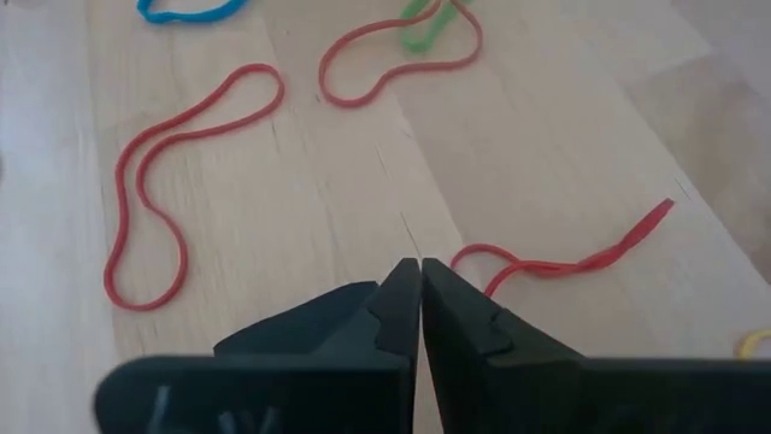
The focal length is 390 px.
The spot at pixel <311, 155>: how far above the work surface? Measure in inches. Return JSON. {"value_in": 0.0}
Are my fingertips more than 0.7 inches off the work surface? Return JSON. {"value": true}
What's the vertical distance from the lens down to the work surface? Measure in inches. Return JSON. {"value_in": 5.9}
